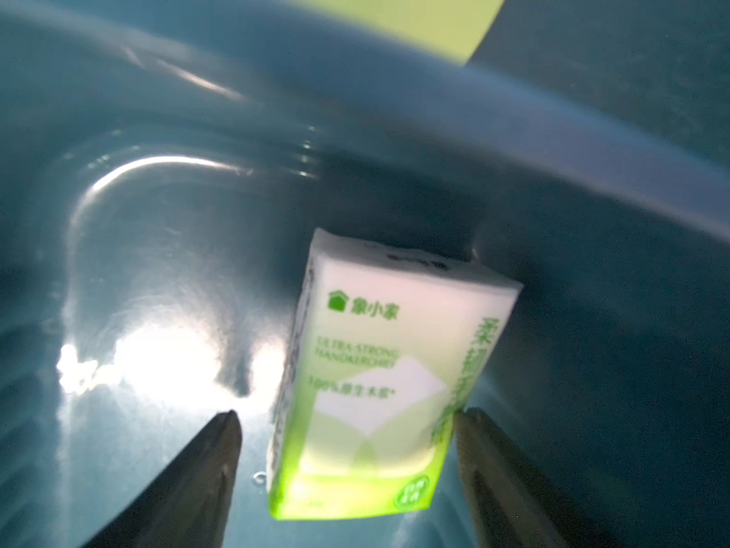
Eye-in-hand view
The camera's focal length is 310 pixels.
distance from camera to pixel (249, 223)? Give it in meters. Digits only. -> 0.086
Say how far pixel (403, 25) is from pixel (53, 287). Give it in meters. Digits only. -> 0.116
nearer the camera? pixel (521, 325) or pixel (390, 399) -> pixel (390, 399)
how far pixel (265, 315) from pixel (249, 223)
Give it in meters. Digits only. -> 0.028
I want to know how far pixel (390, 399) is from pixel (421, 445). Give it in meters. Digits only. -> 0.018
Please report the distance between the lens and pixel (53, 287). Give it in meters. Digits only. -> 0.079
